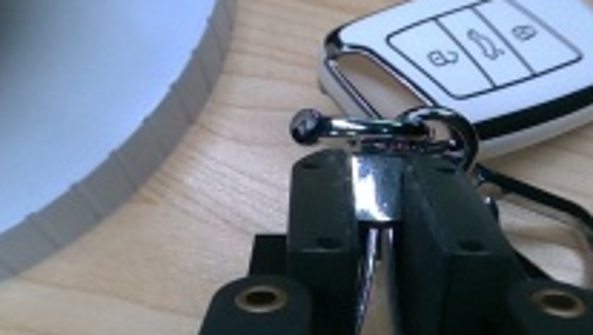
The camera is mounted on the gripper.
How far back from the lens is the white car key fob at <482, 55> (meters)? approx. 0.135 m
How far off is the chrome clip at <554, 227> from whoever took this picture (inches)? approx. 5.1 in
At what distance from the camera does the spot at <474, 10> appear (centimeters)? approx. 14.1 cm
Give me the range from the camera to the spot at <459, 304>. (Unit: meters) approx. 0.076 m
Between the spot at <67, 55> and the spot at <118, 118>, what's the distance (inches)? approx. 0.9 in
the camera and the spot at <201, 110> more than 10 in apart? no
